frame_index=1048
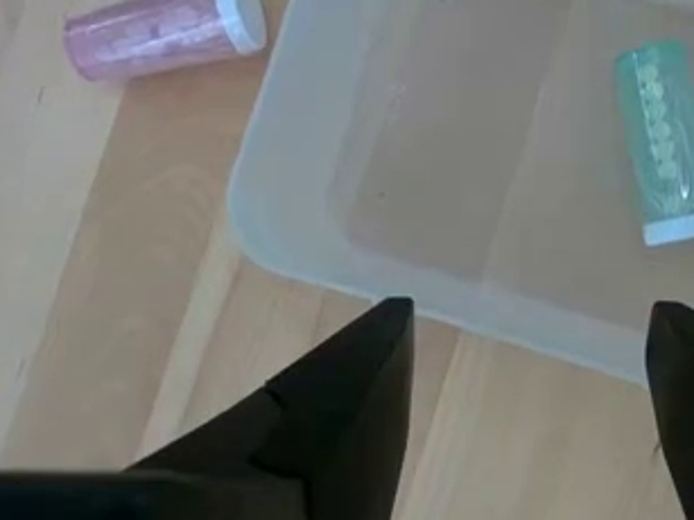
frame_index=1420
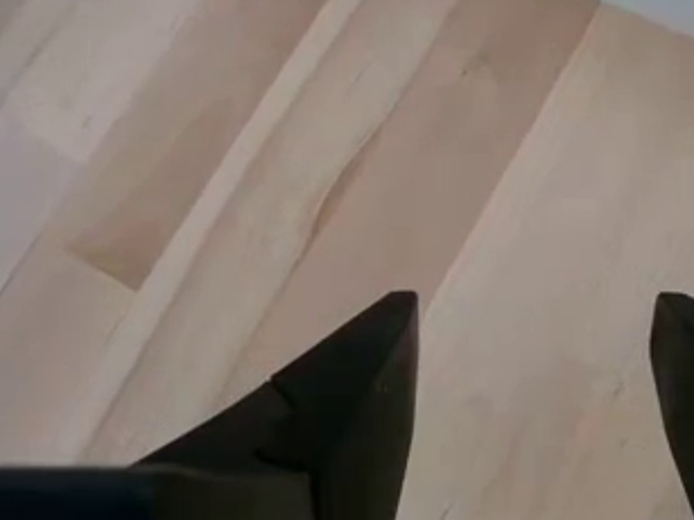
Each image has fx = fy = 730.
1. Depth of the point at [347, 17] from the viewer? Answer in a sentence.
The range from the camera to the point at [347, 17] is 275 millimetres.
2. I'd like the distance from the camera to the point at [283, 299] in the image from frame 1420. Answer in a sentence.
The point at [283, 299] in the image from frame 1420 lies at roughly 258 millimetres from the camera.
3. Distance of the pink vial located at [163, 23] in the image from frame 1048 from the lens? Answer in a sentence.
Judging by eye, the pink vial located at [163, 23] in the image from frame 1048 is 251 millimetres from the camera.
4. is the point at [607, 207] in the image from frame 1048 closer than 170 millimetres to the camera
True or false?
False.
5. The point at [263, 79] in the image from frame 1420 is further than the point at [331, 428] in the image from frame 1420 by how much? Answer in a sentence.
The depth of the point at [263, 79] in the image from frame 1420 minus the depth of the point at [331, 428] in the image from frame 1420 comes out to 206 millimetres.
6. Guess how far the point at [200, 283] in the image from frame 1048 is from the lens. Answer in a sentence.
The distance between the lens and the point at [200, 283] in the image from frame 1048 is 267 millimetres.
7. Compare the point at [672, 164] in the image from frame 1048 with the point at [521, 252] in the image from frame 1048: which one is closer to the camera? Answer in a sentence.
Out of the point at [672, 164] in the image from frame 1048 and the point at [521, 252] in the image from frame 1048, closest to the camera is the point at [672, 164] in the image from frame 1048.
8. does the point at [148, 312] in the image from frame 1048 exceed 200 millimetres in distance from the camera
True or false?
True.
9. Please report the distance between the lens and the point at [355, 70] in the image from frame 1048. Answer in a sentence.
From the lens, the point at [355, 70] in the image from frame 1048 is about 253 millimetres away.
